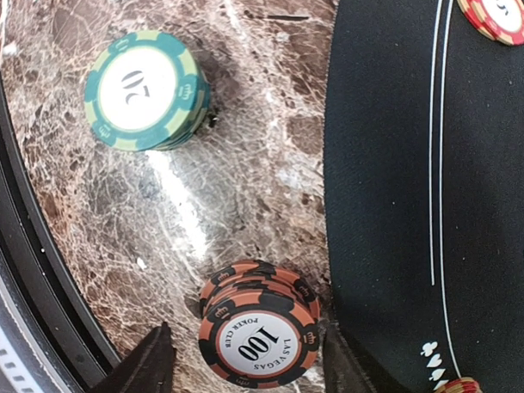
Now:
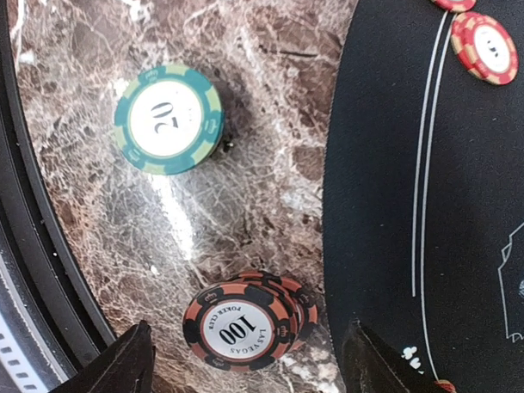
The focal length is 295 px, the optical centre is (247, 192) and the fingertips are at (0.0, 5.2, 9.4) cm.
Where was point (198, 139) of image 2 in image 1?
[172, 108]
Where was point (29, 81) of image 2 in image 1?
[12, 72]
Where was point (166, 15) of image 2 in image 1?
out of view
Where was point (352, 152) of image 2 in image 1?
[354, 121]
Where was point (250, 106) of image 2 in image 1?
[237, 75]
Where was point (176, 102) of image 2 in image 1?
[148, 70]
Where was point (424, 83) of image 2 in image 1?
[431, 43]
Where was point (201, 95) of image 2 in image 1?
[174, 60]
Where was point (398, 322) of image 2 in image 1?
[416, 315]
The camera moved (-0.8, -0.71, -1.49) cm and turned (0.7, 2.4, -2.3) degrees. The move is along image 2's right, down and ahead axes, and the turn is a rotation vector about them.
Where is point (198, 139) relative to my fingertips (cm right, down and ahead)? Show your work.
Match in image 1: (172, 108)
Lens distortion: small
Corrected for the turn = (172, 108) rotated by (-0.7, -2.4, 2.3) degrees = (162, 108)
Shift in x = 162 - 198 = -36 px
Pixels from centre = 162 - 247 = -85 px
Depth = (focal length * move right - pixels from centre * move ahead) / shift = (295 * (-0.8) - (-85) * (-1.49)) / (-36) = (-236 - 126.65) / (-36) = -362.65 / (-36) = 10.1 cm
Right of the camera = (x - centre x) * depth / focal length = (198 - 247) * 10.1 / 295 = -1.7 cm
Down from the camera = (y - centre y) * depth / focal length = (139 - 192) * 10.1 / 295 = -1.8 cm
From the fingertips = (right, down, depth) - fingertips = (-1.7, -1.8, 10.1) - (0.0, 5.2, 9.4) = (-1.7, -7.0, 0.7) cm
Between the fingers? no
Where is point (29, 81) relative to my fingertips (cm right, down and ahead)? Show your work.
Match in image 1: (12, 72)
Lens distortion: too large to triangulate
Estimated depth ≈ 12.8 cm
Right of the camera ≈ -12.4 cm
Down from the camera ≈ -6.3 cm
From the fingertips = (right, down, depth) - fingertips = (-12.4, -6.3, 12.8) - (0.0, 5.2, 9.4) = (-12.4, -11.5, 3.4) cm
Between the fingers? no
